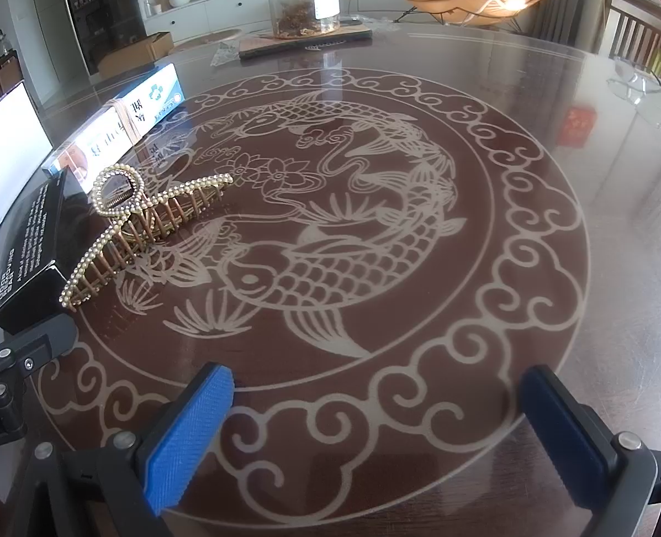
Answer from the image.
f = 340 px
**Question:** Compute the depth of point column 445, row 327 in camera coordinates. In millimetres, please. Tell me briefly.
**Answer:** Looks like 122 millimeters.

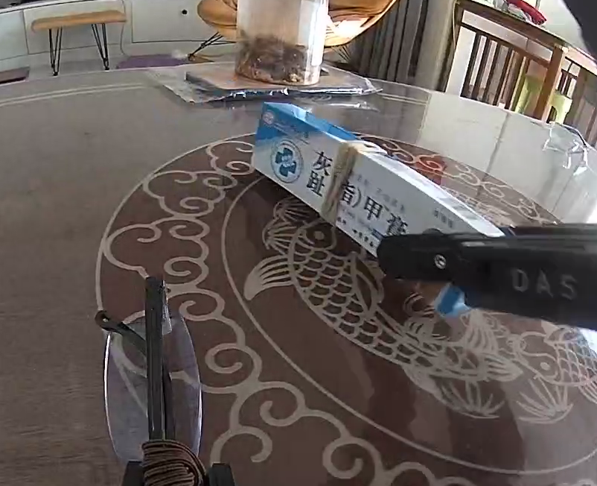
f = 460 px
**Question:** Compute the depth of point column 397, row 272 in camera coordinates. In millimetres, please. Tell me briefly.
**Answer:** Looks like 190 millimeters.

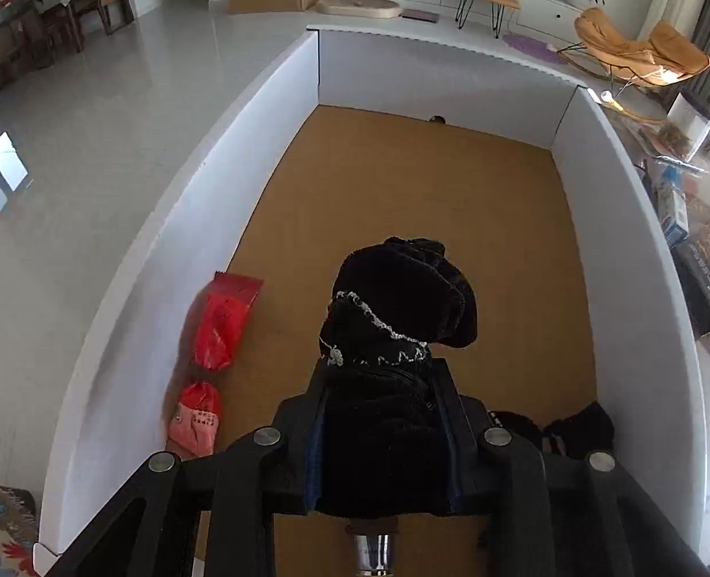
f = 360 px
**Question:** Compute the depth of point column 327, row 181 in camera coordinates. In millimetres, please. Tell me briefly.
**Answer:** Looks like 305 millimeters.

